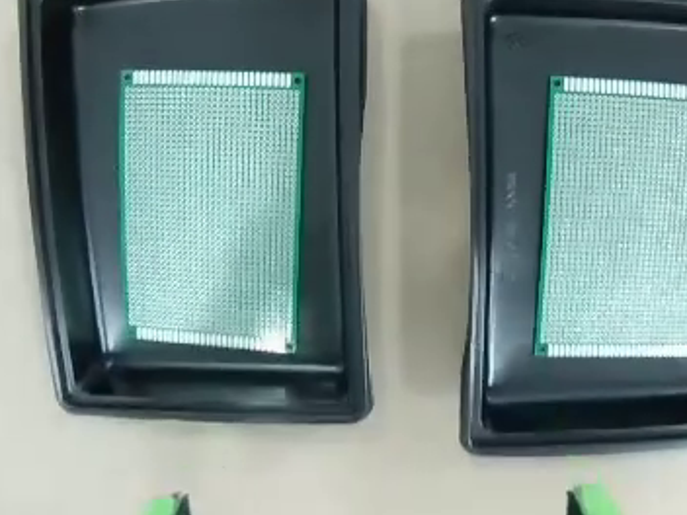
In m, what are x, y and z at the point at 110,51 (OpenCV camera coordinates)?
(-0.100, -0.088, 0.282)

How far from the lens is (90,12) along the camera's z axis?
278 millimetres

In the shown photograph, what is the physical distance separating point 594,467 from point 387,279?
135 mm

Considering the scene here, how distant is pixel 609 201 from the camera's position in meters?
0.280

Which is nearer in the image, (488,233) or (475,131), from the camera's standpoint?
(475,131)

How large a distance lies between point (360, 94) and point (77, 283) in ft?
0.488

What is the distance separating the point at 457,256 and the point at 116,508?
0.219 metres

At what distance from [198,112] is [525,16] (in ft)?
0.457

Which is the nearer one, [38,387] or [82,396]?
[82,396]

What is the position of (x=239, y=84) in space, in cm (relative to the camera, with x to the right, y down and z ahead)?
(-4.3, -7.1, 28.1)

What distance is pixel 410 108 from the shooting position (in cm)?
27.9

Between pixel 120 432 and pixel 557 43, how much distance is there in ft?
0.881

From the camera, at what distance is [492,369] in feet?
0.987

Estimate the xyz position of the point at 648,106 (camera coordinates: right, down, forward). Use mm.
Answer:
(125, -64, 268)

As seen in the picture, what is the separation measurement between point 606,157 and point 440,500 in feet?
0.578

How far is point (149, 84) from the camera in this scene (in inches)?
11.22

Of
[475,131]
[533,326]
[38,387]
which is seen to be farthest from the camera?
[38,387]

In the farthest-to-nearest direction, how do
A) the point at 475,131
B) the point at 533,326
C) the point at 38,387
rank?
the point at 38,387, the point at 533,326, the point at 475,131

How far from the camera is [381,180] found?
28.8 cm

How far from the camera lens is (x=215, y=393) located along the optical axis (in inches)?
11.63

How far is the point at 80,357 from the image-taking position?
0.298 m

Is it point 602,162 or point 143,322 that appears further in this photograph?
point 143,322

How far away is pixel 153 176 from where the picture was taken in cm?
29.5
